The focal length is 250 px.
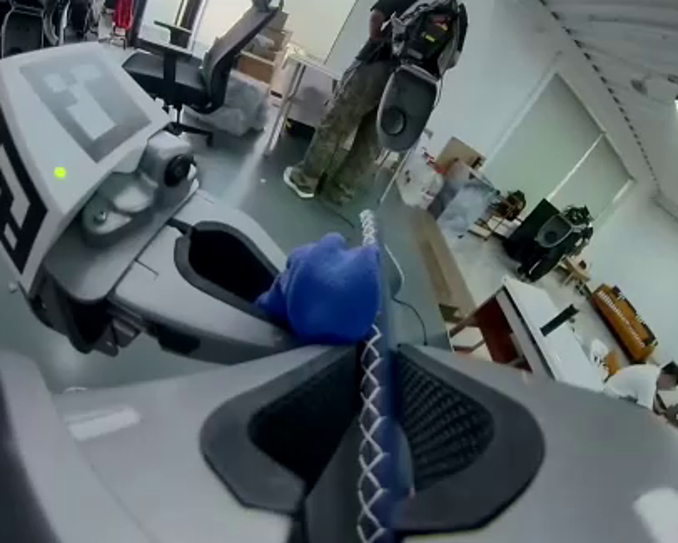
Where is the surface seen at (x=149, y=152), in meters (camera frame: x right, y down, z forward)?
(-0.091, -0.050, 0.098)

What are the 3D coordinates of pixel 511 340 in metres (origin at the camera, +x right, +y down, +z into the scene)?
(0.988, 0.442, 1.278)

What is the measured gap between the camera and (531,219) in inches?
121.54

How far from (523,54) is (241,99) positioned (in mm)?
3001

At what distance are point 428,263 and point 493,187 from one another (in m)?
1.50

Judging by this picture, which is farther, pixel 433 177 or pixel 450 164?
pixel 450 164

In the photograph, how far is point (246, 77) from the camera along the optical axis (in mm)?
1482

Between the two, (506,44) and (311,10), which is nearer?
(506,44)

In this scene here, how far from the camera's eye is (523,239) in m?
3.22

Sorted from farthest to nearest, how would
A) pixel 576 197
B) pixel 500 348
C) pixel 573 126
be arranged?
pixel 576 197 > pixel 573 126 > pixel 500 348

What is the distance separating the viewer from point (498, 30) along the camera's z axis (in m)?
1.54

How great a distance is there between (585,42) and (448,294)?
3231 millimetres

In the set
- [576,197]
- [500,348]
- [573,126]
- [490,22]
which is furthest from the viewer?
[576,197]

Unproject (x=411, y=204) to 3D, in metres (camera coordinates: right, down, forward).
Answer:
(0.749, -0.684, 2.462)

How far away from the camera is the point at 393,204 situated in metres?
2.18

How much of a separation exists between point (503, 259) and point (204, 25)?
506.5cm

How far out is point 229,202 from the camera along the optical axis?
4.261ft

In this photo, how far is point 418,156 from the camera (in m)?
2.33

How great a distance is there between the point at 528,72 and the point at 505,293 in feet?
9.38

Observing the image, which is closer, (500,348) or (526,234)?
(500,348)

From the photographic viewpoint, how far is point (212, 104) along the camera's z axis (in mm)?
1146

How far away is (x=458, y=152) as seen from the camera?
2.64 metres

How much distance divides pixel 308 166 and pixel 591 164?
464.4 centimetres
